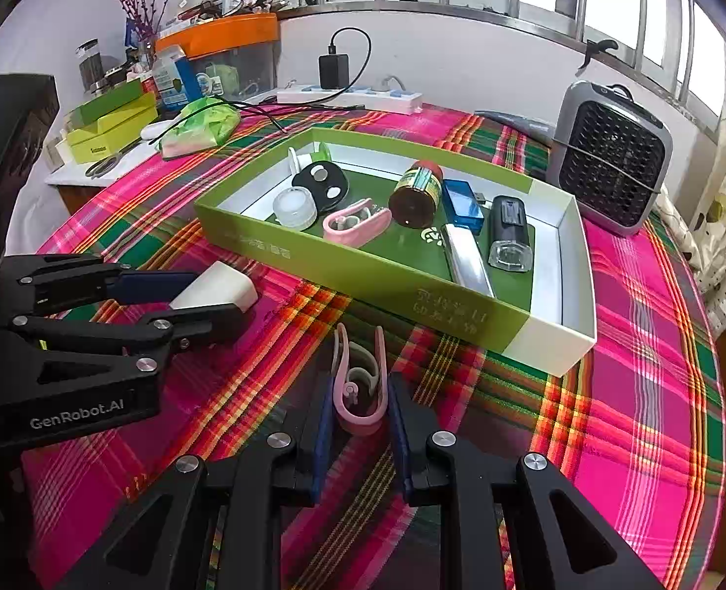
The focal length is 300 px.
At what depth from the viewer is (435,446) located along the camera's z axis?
0.074 metres

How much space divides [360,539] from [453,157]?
0.252m

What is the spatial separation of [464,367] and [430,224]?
0.106 metres

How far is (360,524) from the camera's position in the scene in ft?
0.299

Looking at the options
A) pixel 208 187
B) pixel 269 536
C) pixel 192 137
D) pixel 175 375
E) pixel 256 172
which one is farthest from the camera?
pixel 192 137

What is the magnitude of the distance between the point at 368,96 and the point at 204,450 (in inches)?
19.04

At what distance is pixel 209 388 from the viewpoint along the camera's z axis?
127 millimetres

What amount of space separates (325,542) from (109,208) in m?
0.384

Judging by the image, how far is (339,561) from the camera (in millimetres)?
80

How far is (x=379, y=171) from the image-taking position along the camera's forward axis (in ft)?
0.830

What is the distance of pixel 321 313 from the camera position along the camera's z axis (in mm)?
157

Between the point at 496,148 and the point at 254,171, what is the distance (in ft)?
0.957

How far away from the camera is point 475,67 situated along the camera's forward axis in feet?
1.473

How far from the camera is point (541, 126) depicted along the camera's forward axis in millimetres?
349

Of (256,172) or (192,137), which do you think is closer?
(256,172)

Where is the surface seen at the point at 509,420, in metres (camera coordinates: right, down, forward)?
(0.067, 0.056, 0.117)

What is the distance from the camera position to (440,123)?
1.247ft

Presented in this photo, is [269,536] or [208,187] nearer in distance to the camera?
[269,536]

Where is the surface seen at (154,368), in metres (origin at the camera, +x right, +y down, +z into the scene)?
(-0.068, 0.024, 0.080)

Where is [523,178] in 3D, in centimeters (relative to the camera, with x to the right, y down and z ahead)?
(12.5, -9.1, 20.0)

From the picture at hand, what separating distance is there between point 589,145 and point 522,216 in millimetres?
118

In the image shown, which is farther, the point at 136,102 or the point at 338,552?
the point at 136,102

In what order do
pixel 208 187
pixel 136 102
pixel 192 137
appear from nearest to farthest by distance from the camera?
pixel 208 187
pixel 192 137
pixel 136 102
